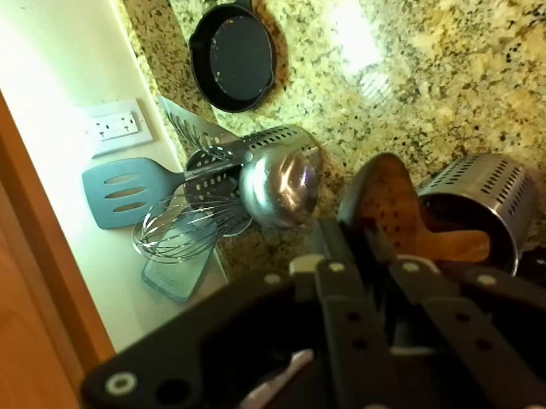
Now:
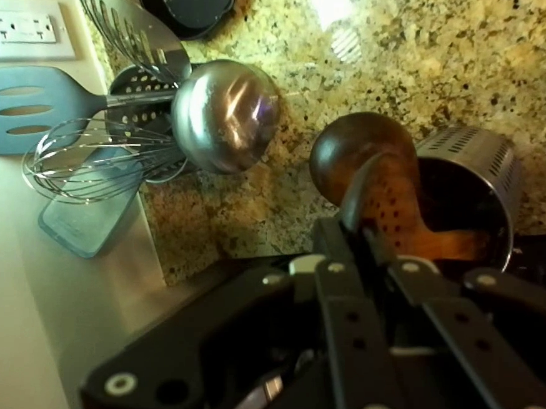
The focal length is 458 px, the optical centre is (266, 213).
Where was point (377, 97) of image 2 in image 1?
[403, 142]
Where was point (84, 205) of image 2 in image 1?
[178, 263]
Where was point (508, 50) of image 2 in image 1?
[508, 96]
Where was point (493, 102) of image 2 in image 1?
[502, 139]
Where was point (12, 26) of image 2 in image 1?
[107, 126]
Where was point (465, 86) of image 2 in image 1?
[476, 127]
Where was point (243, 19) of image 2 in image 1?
[283, 89]
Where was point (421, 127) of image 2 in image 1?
[443, 164]
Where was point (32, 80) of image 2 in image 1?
[129, 169]
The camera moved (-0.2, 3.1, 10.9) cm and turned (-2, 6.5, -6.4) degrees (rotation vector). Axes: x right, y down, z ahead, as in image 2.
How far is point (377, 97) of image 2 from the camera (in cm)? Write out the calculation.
In image 1: (403, 142)
Lens distortion: small
Corrected for the turn = (403, 142) rotated by (2, -6.5, 6.4) degrees = (356, 140)
Disparity in y = 140 - 97 = 43 px
Pixels from centre = 140 - 213 = -73 px
Depth = (focal length · move down - pixels from centre · move ahead) / disparity = (458 · 3.1 - (-73) · 10.9) / 43 = (1419.8 - (-795.7)) / 43 = 2215.5 / 43 = 51.5 cm
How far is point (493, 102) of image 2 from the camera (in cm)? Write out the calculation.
In image 1: (502, 139)
Lens distortion: small
Corrected for the turn = (502, 139) rotated by (2, -6.5, 6.4) degrees = (448, 149)
Disparity in y = 149 - 102 = 47 px
Pixels from centre = 149 - 213 = -64 px
Depth = (focal length · move down - pixels from centre · move ahead) / disparity = (458 · 3.1 - (-64) · 10.9) / 47 = (1419.8 - (-697.6)) / 47 = 2117.4 / 47 = 45.1 cm
